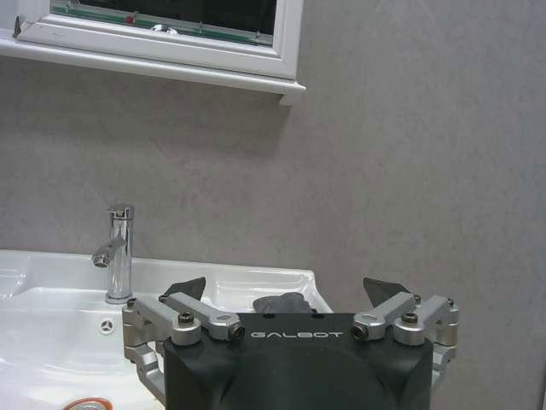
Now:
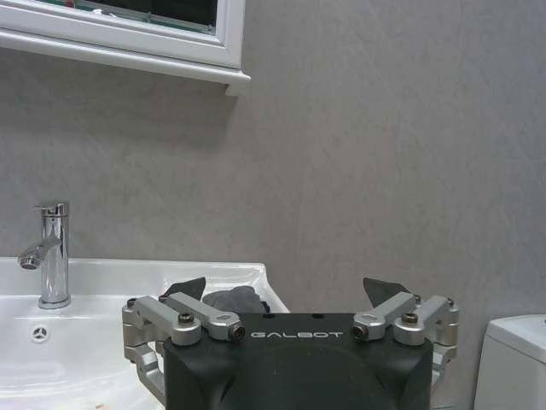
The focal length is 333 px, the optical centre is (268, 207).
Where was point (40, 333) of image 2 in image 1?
[107, 326]
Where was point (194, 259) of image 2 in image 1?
[245, 263]
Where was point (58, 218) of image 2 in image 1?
[124, 220]
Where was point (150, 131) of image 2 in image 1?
[207, 140]
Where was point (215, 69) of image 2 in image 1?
[271, 81]
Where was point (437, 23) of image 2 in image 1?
[502, 24]
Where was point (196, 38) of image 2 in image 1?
[253, 51]
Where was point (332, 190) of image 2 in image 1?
[384, 198]
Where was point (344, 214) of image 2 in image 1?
[396, 224]
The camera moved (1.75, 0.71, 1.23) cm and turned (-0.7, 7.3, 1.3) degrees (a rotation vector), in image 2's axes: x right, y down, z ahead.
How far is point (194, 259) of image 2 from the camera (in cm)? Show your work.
Match in image 1: (245, 263)
Lens distortion: small
Without the rotation = (245, 263) rotated by (0.7, -7.3, -1.3) degrees = (203, 261)
Shift in x = 203 − 194 = 9 px, too small to triangulate
Estimated depth ≈ 71.6 cm
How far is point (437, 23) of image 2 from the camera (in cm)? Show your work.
Match in image 1: (502, 24)
Lens distortion: small
Without the rotation = (502, 24) rotated by (0.7, -7.3, -1.3) degrees = (441, 28)
Shift in y = 28 − 23 = 5 px, too small to triangulate
Estimated depth ≈ 81.2 cm
